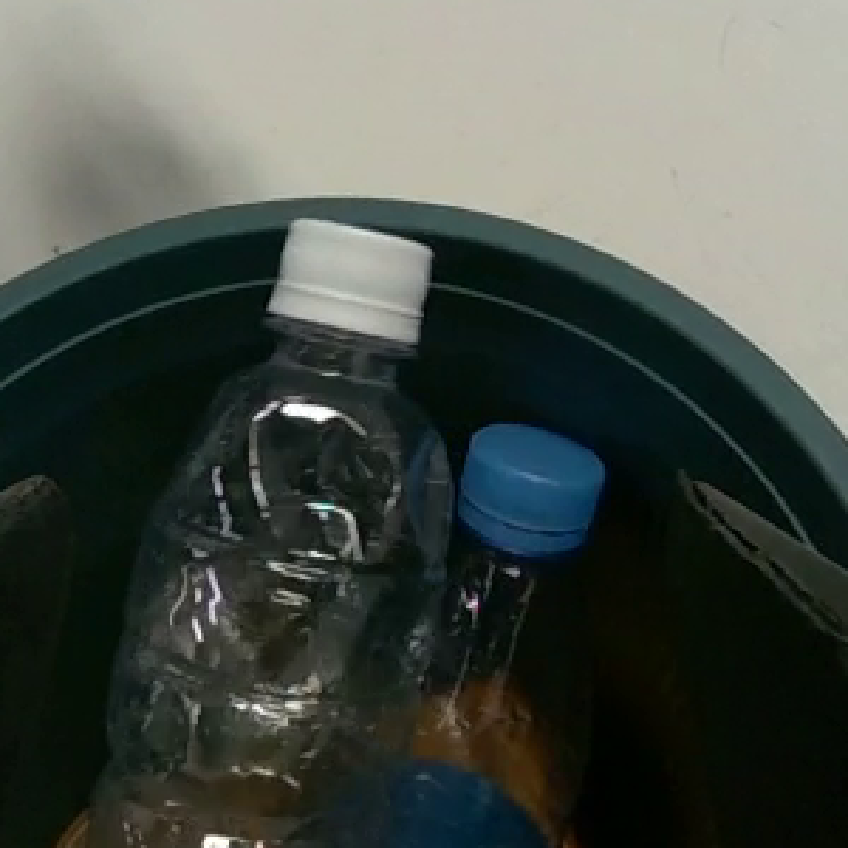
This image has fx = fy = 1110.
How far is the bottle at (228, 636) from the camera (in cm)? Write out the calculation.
True size ~ 6.1 cm
Edge pixels: (126, 616), (419, 675)
Size in the image = sqrt((419 - 126)**2 + (675 - 616)**2) = 299 px
Distance from the camera = focal length * true size / size in the image = 1110 * 6.1 / 299 = 22.6 cm
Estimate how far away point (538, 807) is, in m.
0.277
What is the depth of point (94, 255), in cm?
24.5
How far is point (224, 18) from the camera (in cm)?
64.8
